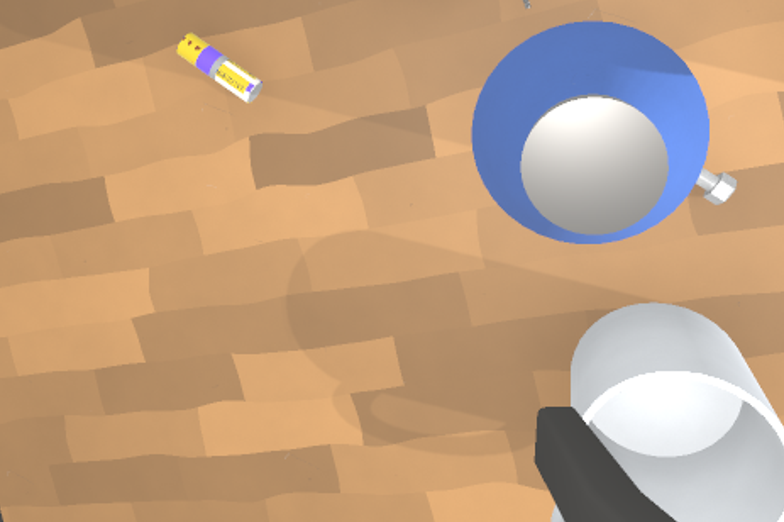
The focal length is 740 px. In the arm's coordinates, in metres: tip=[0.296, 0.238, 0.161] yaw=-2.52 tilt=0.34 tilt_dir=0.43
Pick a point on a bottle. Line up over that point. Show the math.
Bottle: pixel (590, 138)
Spot straight below the gripper: (451, 197)
Gap right in the image ≈ 0.060 m
Gap up in the image ≈ 0.057 m
Image right, in the arm's axes = (cos(yaw), sin(yaw)) = (cos(-2.52), sin(-2.52)) = (-0.813, -0.582)
Image up, in the arm's axes = (-sin(yaw), cos(yaw)) = (0.582, -0.813)
Move = gap right * image right + gap up * image up = 0.060 * (-0.813, -0.582) + 0.057 * (0.582, -0.813) = (-0.016, -0.081) m
Goal = tip + move = (0.296, 0.238) + (-0.016, -0.081) = (0.280, 0.157) m
Length of the move = sqrt((-0.016)^2 + (-0.081)^2) = 0.083 m
Already lined up (within 0.02 m)? 0.083 >= 0.02, so no
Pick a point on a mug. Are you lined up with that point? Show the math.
Mug: pixel (684, 426)
Spot straight below the gripper: (451, 197)
Gap right in the image ≈ 0.118 m
Gap up in the image ≈ -0.108 m
Image right, in the arm's axes = (cos(yaw), sin(yaw)) = (cos(-2.52), sin(-2.52)) = (-0.813, -0.582)
Image up, in the arm's axes = (-sin(yaw), cos(yaw)) = (0.582, -0.813)
Move = gap right * image right + gap up * image up = 0.118 * (-0.813, -0.582) + (-0.108) * (0.582, -0.813) = (-0.159, 0.019) m
Goal = tip + move = (0.296, 0.238) + (-0.159, 0.019) = (0.137, 0.257) m
Length of the move = sqrt((-0.159)^2 + 0.019^2) = 0.160 m
Lined up (within 0.02 m)? 0.160 >= 0.02, so no
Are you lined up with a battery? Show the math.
Battery: pixel (219, 68)
Spot straight below the gripper: (451, 197)
Gap right in the image ≈ -0.125 m
Gap up in the image ≈ 0.067 m
Image right, in the arm's axes = (cos(yaw), sin(yaw)) = (cos(-2.52), sin(-2.52)) = (-0.813, -0.582)
Image up, in the arm's axes = (-sin(yaw), cos(yaw)) = (0.582, -0.813)
Move = gap right * image right + gap up * image up = -0.125 * (-0.813, -0.582) + 0.067 * (0.582, -0.813) = (0.141, 0.018) m
Goal = tip + move = (0.296, 0.238) + (0.141, 0.018) = (0.437, 0.256) m
Length of the move = sqrt(0.141^2 + 0.018^2) = 0.142 m
Lined up (within 0.02 m)? 0.142 >= 0.02, so no
